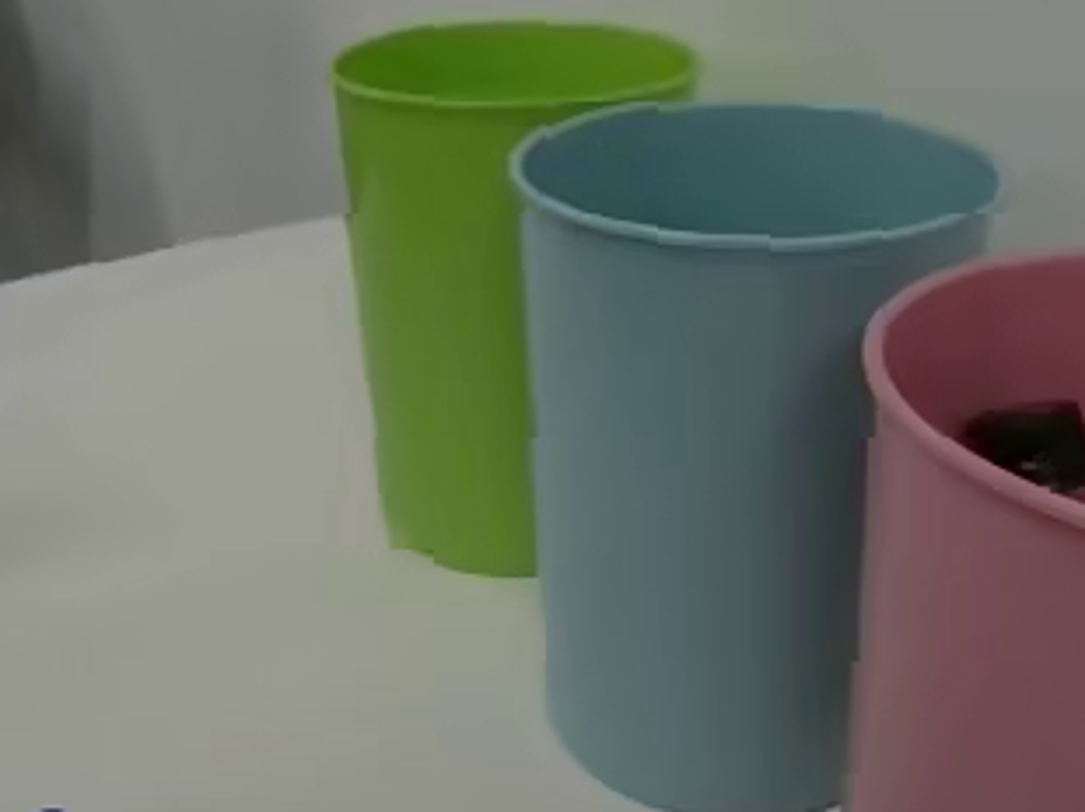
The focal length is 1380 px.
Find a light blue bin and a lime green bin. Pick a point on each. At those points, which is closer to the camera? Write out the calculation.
Light blue bin: at (698, 393), depth ≈ 41.6 cm
Lime green bin: at (435, 232), depth ≈ 56.4 cm
Comparison: 41.6 < 56.4
Closer to the camera: light blue bin
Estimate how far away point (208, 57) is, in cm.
130.3
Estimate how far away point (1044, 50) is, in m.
0.515
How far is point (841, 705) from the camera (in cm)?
47.4
